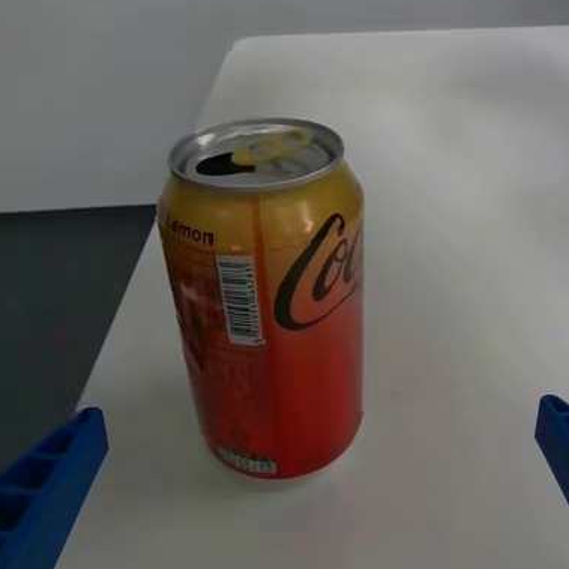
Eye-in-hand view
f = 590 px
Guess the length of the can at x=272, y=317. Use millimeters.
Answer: The longest visible dimension of the can at x=272, y=317 is 128 millimeters.
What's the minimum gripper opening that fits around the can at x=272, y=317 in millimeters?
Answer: The real width of the can at x=272, y=317 is roughly 61 millimeters.
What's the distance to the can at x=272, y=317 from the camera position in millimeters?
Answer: In camera coordinates, the can at x=272, y=317 has a depth of 173 millimeters.
